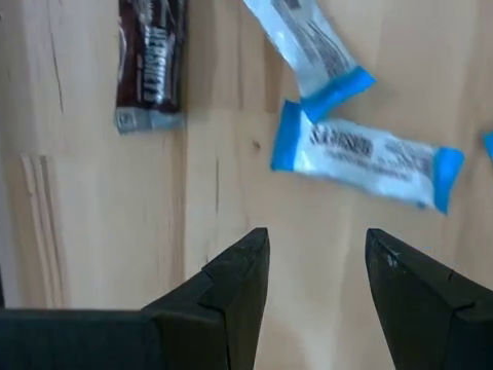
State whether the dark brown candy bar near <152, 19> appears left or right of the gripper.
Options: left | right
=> left
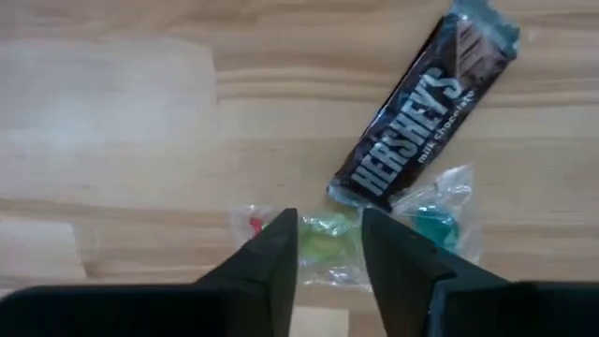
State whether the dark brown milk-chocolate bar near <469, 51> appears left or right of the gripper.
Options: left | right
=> right
